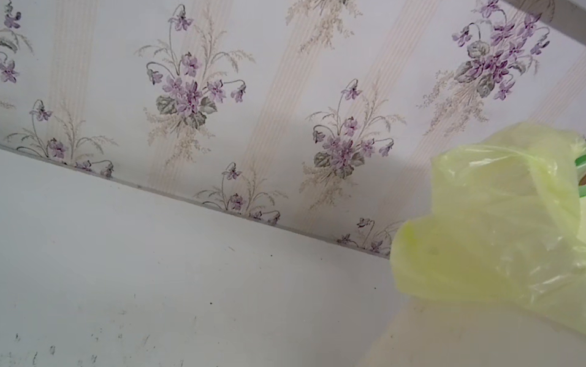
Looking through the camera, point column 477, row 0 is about 47.6cm away.
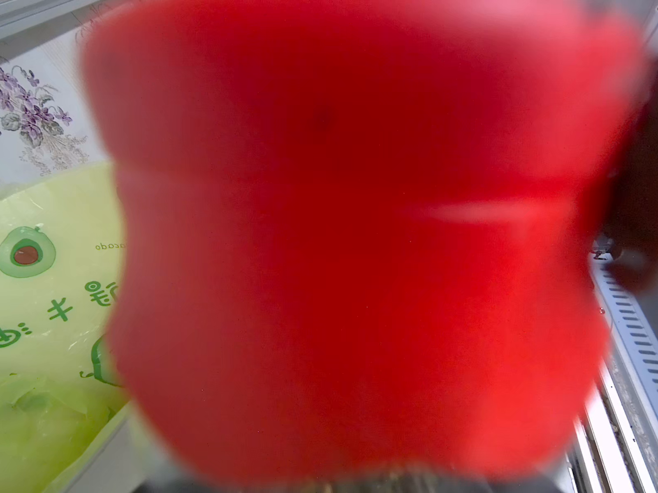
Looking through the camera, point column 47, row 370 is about 27.9cm away.
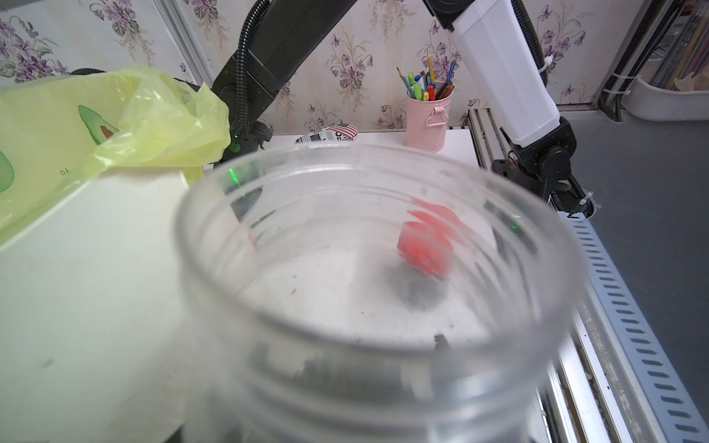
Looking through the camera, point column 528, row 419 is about 26.4cm away.
